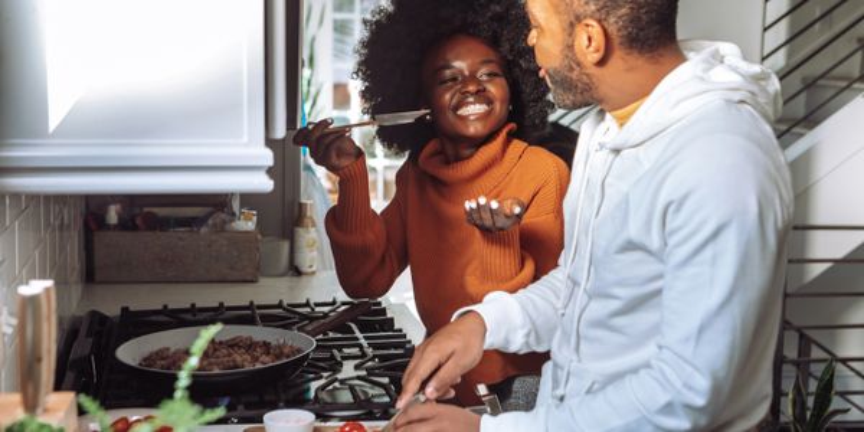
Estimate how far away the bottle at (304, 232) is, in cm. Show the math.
Endpoints: (304, 200), (307, 274)
True size ≈ 22.1 cm
Size in pixels = sqrt((307 - 304)^2 + (274 - 200)^2) = 74 px
Focal length ≈ 1080 px
Depth = focal length * true size / size in pixels = 1080 * 22.1 / 74 = 322.5 cm
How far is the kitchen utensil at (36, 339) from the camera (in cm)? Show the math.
Endpoints: (36, 280), (36, 415)
True size ≈ 11.5 cm
Size in pixels = 415 - 280 = 135 px
Depth = focal length * true size / size in pixels = 1080 * 11.5 / 135 = 92.0 cm
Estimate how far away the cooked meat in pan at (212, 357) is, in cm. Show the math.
Endpoints: (139, 365), (302, 348)
True size ≈ 30.6 cm
Size in pixels = sqrt((302 - 139)^2 + (365 - 348)^2) = 164 px
Depth = focal length * true size / size in pixels = 1080 * 30.6 / 164 = 201.5 cm
